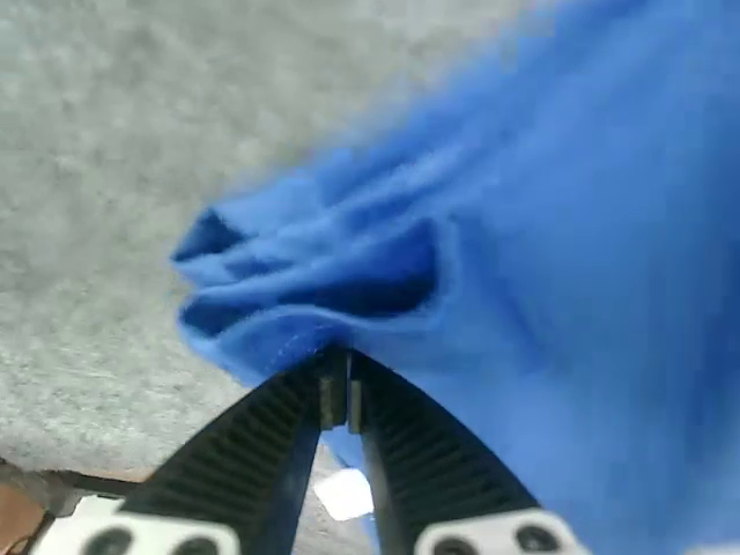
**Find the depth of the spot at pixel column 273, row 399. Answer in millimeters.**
109 mm

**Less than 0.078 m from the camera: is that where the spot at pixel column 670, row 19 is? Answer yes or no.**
No

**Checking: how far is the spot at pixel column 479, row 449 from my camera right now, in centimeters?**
9.5 cm

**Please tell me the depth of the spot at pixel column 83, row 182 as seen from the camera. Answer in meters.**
0.141 m

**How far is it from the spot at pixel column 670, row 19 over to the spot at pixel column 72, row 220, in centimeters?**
15.4 cm

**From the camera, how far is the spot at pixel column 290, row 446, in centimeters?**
9.6 cm

